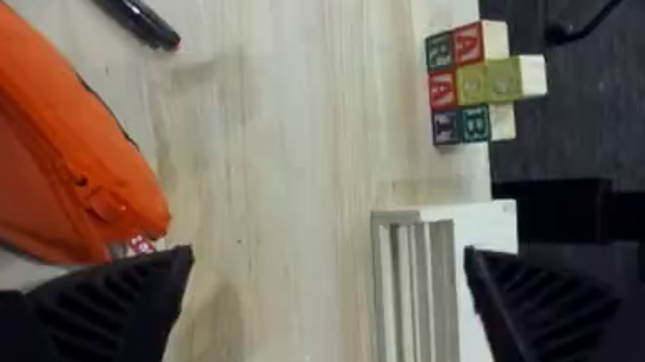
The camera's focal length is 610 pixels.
Question: Tell me how far it is between the spot at x=299, y=124 and the spot at x=550, y=147. [inches]
Answer: 74.1

Question: Distance to the spot at x=550, y=147 exceeds distance to the spot at x=510, y=217 by how much? [inches]
Answer: 64.5

Question: Find the difference in distance from the camera, the spot at x=595, y=112 versus the spot at x=196, y=317. [inches]
Answer: 76.7

Question: Has the spot at x=256, y=347 got more than 23 inches of space between it and the camera?
Answer: no

Question: which of the spot at x=620, y=117 and the spot at x=299, y=124 does the camera see from farther away
Answer: spot at x=620, y=117

Question: What distance separates the spot at x=595, y=112 from the spot at x=510, y=217? [inches]
Answer: 80.9

Question: how far is the spot at x=196, y=317 from the spot at x=620, y=117 in real life
[inches]
Answer: 96.4

